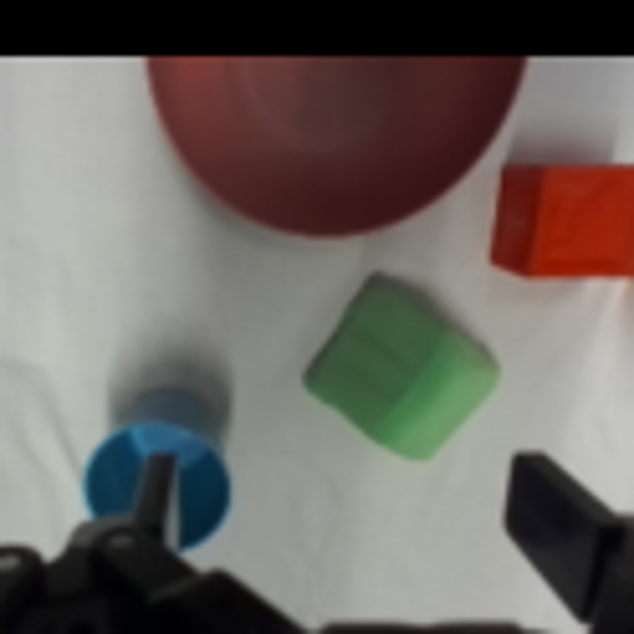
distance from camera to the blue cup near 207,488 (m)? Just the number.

0.357

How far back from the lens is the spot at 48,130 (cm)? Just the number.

35.5

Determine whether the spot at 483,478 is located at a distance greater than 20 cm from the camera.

yes

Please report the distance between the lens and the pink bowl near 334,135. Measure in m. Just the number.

0.370

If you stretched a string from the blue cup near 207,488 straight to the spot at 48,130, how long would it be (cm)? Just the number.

22.9

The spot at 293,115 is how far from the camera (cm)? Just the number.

36.5

